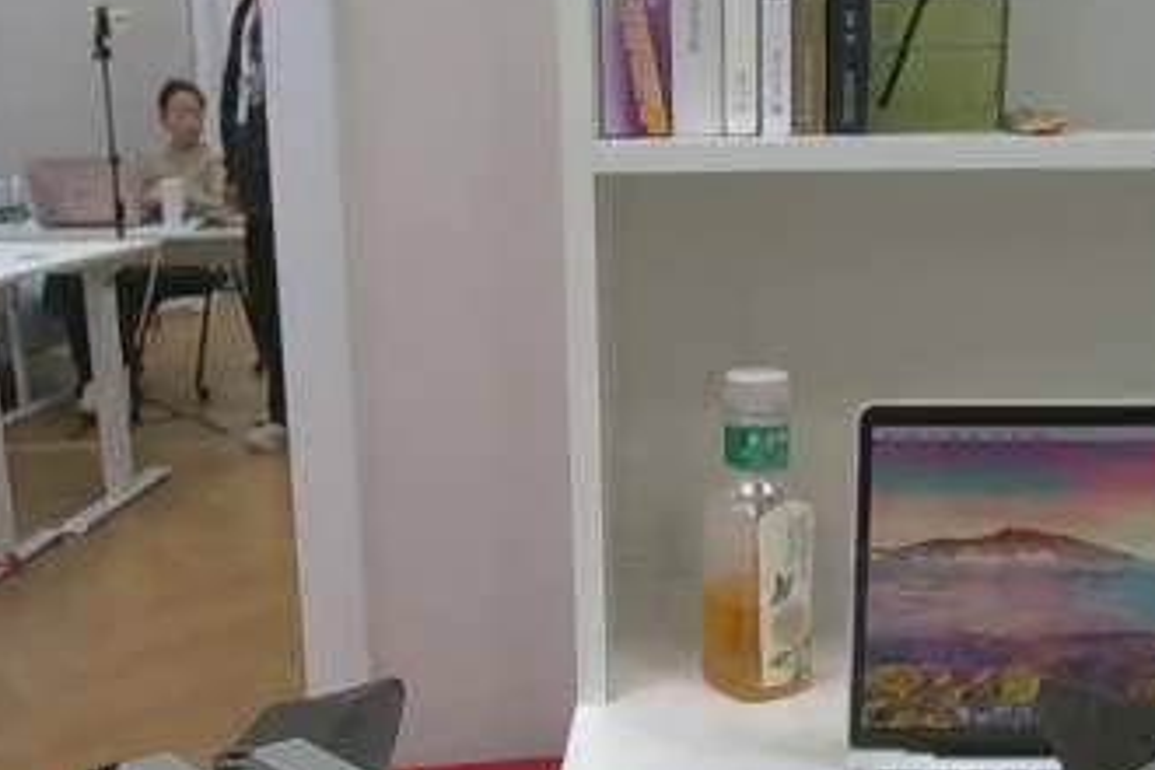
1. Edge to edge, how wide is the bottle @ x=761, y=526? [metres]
approx. 0.064 m
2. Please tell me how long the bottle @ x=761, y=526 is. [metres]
approx. 0.203 m
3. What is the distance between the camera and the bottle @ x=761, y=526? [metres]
approx. 0.827 m
